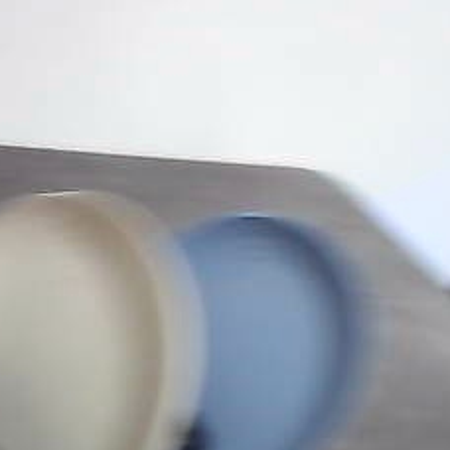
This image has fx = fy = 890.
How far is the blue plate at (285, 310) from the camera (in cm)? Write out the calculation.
Real size ≈ 10.7 cm
Edges: (206, 358), (360, 370)
Apparent size = sqrt((360 - 206)^2 + (370 - 358)^2) = 154 px
Distance from the camera = focal length * real size / apparent size = 890 * 10.7 / 154 = 61.8 cm
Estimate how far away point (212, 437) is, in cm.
58.9
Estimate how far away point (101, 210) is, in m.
0.480
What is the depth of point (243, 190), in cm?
108.3
